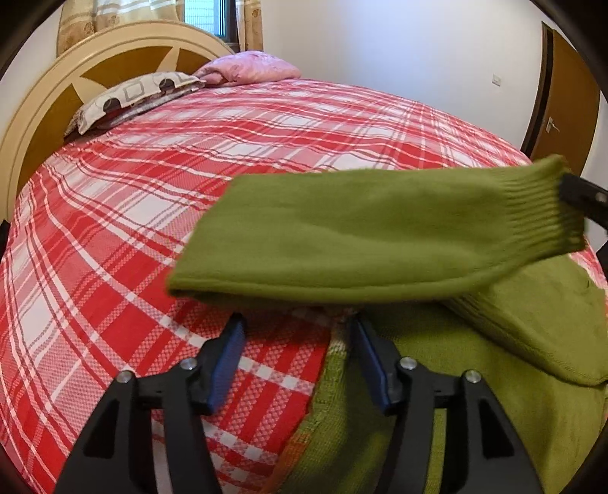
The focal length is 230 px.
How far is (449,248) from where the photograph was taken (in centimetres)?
10.6

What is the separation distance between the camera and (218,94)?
0.654m

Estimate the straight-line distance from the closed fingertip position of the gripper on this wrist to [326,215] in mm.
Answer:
63

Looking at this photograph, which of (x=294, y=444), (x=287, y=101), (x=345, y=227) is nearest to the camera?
(x=294, y=444)

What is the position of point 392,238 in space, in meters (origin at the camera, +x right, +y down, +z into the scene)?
(0.051, -0.011, 0.117)

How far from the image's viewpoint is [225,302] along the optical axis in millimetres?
116

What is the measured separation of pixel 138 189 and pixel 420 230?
11.45 inches

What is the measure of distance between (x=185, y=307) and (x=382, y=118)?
1.788ft

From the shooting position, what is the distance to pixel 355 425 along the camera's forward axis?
83 millimetres

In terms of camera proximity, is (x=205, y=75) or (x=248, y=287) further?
(x=205, y=75)

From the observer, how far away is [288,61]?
157.7cm

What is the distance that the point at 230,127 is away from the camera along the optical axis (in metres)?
0.367

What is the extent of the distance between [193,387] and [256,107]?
22.69 inches

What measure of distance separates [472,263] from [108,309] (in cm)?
22.6

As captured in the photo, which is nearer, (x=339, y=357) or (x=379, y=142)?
(x=339, y=357)

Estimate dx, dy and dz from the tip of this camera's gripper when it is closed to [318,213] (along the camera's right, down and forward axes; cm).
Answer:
(1.3, -6.2, 0.6)

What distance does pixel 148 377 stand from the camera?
0.068 meters

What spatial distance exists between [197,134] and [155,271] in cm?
32.1

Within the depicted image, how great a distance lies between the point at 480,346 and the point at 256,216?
0.168m

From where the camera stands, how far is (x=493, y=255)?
0.097 m

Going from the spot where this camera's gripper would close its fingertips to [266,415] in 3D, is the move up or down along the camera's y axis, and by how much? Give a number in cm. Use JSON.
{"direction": "down", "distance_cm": 3.7}

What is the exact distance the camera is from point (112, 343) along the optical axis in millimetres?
103

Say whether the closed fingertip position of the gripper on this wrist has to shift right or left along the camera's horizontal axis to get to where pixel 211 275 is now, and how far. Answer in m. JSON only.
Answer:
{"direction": "left", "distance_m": 0.042}

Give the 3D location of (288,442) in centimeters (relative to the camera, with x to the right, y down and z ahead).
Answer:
(-0.4, 8.0, 7.8)

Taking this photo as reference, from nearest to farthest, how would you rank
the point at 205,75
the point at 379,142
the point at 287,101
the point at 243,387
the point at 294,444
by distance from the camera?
the point at 294,444, the point at 243,387, the point at 379,142, the point at 287,101, the point at 205,75

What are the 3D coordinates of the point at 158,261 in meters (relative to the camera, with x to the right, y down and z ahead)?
(-0.105, 0.002, 0.153)

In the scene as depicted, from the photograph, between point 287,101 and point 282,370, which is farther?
point 287,101
